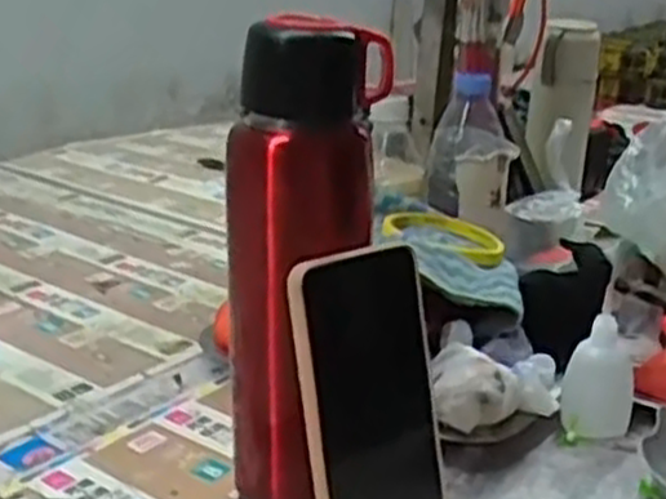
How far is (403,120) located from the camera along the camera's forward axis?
0.776m

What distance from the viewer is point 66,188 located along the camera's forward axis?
44.27 inches

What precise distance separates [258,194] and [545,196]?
0.408m

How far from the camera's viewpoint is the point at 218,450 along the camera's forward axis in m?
0.599

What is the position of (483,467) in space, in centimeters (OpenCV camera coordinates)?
(9.3, 13.5, 57.9)

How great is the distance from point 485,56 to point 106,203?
1.575 ft

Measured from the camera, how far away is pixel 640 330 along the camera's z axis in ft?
2.271

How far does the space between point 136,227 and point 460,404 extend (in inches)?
20.88

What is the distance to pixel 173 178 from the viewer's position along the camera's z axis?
45.62 inches

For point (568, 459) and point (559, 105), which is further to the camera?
point (559, 105)

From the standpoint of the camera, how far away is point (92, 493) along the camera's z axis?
0.554 m

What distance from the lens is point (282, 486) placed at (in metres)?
0.512

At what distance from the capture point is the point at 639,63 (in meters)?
1.798

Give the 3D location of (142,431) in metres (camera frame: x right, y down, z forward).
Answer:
(-0.123, 0.118, 0.617)

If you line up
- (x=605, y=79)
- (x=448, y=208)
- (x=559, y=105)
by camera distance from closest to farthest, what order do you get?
1. (x=448, y=208)
2. (x=559, y=105)
3. (x=605, y=79)

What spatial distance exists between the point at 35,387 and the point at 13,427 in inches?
2.15

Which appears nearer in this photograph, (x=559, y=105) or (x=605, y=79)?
(x=559, y=105)

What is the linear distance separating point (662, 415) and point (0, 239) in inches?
26.20

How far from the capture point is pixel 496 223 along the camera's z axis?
791 millimetres

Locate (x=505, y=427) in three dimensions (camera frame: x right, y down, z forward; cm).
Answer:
(10.6, 11.0, 57.7)

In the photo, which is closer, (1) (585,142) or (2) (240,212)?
(2) (240,212)

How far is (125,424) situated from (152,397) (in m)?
0.033

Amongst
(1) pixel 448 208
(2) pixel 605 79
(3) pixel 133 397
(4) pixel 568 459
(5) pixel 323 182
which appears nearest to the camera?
(5) pixel 323 182
